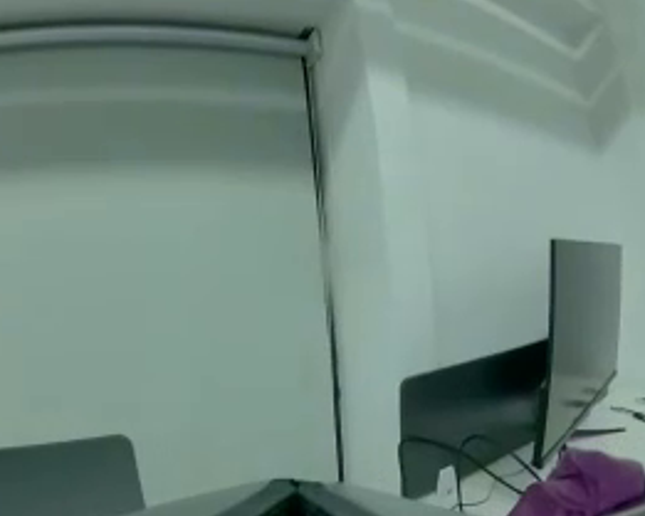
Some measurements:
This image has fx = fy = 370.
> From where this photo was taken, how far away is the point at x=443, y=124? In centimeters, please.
80.5
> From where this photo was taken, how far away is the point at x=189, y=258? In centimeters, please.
72.7
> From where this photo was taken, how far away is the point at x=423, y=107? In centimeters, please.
78.4
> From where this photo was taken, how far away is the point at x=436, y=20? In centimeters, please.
84.2
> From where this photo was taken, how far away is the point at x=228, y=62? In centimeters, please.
80.4
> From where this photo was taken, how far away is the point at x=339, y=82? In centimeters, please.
79.8
